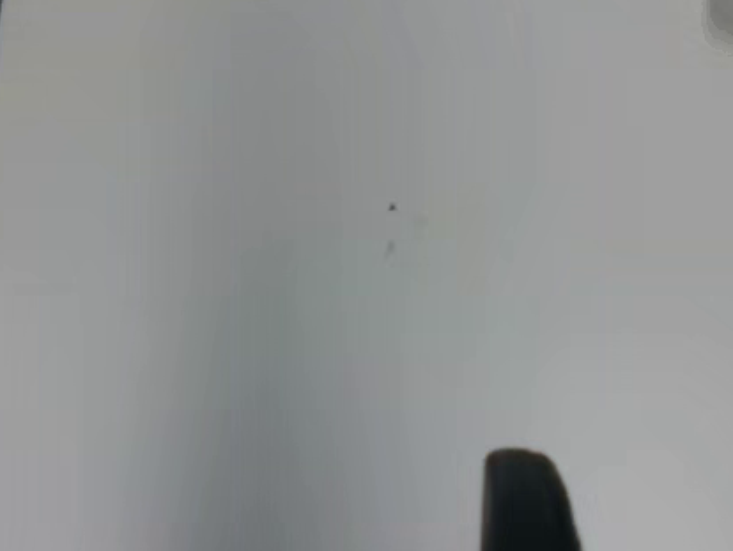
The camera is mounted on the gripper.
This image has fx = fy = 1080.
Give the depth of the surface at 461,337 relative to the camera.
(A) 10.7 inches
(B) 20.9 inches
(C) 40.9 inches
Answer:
(B)
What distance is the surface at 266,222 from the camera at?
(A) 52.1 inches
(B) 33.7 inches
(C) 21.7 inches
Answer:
(C)
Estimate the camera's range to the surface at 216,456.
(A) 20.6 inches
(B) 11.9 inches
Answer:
(A)
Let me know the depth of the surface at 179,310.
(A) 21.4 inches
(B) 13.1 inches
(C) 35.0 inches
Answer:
(A)
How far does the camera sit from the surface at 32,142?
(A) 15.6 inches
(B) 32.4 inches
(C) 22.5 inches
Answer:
(C)
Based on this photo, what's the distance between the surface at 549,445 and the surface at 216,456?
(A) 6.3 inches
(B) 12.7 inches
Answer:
(A)
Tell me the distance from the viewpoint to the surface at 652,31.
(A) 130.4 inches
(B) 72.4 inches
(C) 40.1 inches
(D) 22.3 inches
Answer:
(D)
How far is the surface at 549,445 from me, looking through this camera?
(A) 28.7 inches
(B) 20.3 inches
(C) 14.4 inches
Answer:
(B)
